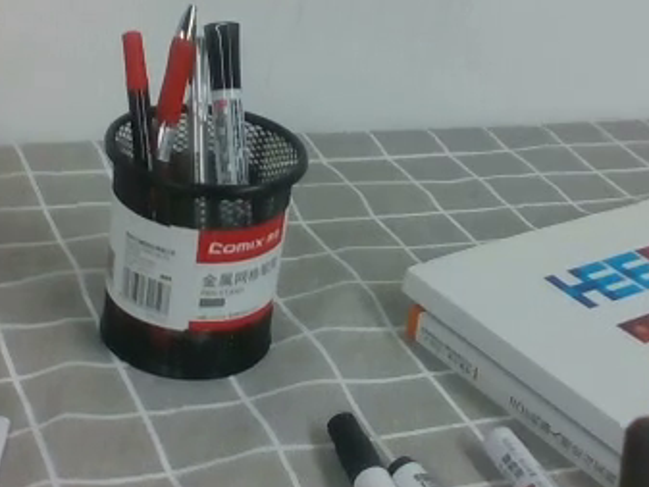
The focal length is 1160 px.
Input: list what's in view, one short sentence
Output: A mesh cup holding pens and a marker, a few loose markers and a thick white book sit on a checked cloth.
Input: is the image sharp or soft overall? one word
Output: Soft
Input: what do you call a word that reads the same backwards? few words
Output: a palindrome
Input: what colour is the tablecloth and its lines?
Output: grey with white lines
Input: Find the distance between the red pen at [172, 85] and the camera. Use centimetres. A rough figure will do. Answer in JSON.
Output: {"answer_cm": 52}
